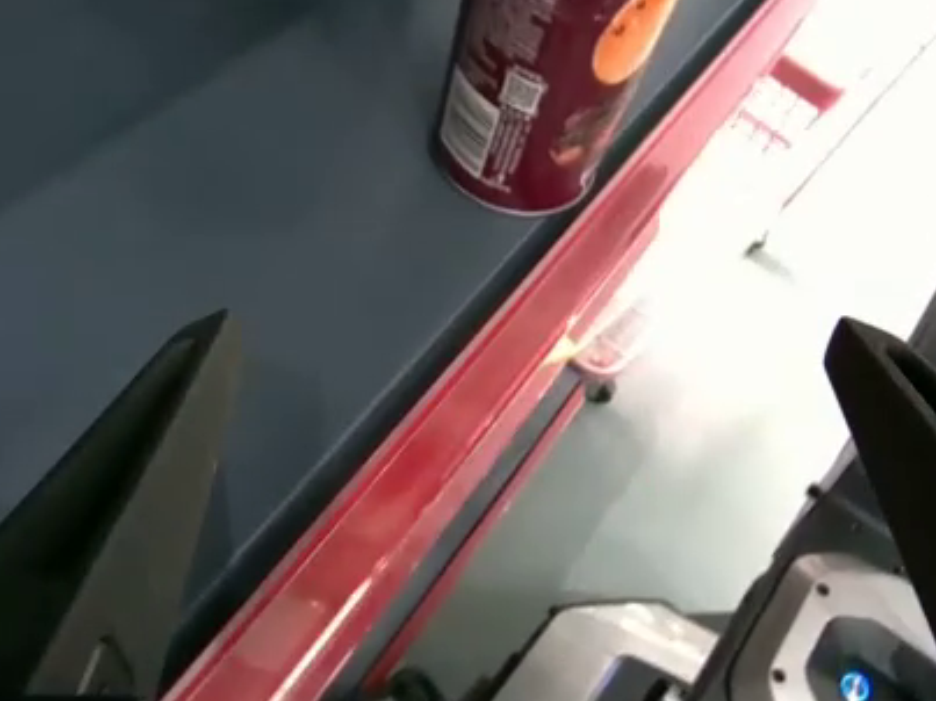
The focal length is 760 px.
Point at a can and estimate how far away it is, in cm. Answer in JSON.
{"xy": [567, 3], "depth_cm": 22.3}
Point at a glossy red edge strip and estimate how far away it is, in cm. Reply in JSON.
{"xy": [242, 697], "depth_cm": 20.8}
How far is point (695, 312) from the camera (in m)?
1.56
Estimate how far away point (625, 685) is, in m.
0.96
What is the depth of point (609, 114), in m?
0.27
